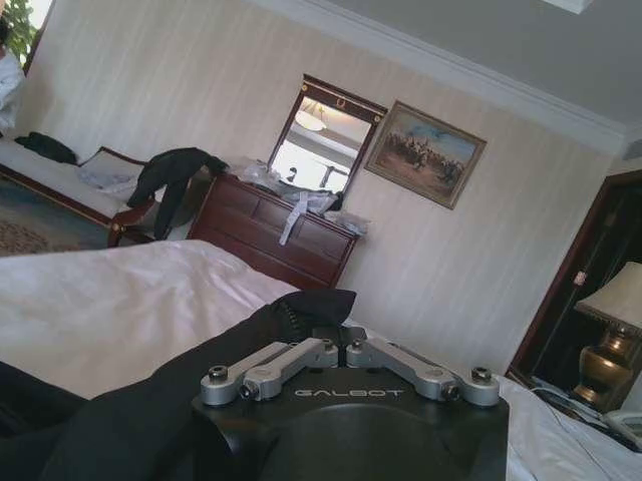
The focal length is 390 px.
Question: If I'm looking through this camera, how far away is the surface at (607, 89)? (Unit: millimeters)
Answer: About 2709 millimeters from the camera.

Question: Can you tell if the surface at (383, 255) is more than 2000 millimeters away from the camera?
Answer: yep

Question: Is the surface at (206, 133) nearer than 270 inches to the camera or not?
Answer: yep

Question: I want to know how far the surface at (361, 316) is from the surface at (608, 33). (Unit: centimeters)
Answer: The distance is about 248.3 centimeters.

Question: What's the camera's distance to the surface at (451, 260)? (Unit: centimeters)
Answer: 324.2 centimeters from the camera.

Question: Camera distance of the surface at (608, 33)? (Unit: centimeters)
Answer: Looks like 222.7 centimeters.

